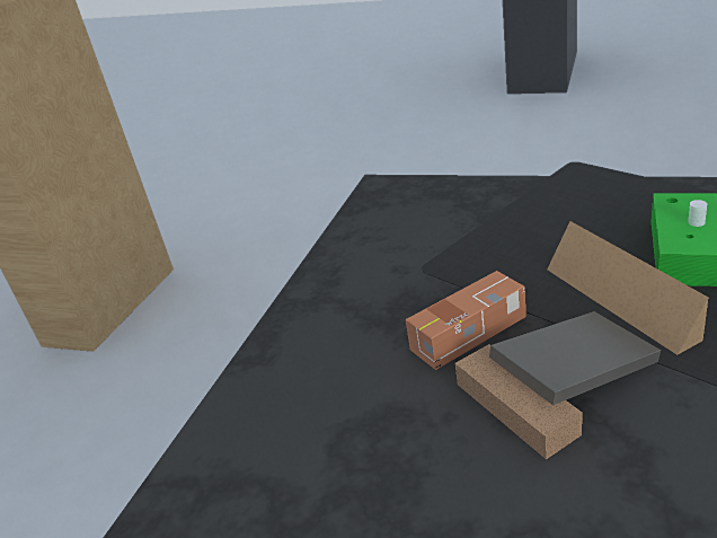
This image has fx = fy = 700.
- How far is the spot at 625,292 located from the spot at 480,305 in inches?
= 4.9
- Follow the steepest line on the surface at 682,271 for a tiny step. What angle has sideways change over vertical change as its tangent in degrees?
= 0
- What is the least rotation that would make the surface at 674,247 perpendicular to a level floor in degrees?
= 89
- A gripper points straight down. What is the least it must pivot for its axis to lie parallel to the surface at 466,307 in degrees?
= 90
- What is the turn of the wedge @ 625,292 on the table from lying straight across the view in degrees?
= 64
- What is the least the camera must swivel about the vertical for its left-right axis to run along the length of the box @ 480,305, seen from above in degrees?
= 32
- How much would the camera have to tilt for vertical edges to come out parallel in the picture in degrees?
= 32
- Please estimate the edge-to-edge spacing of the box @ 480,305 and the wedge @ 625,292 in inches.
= 2.4
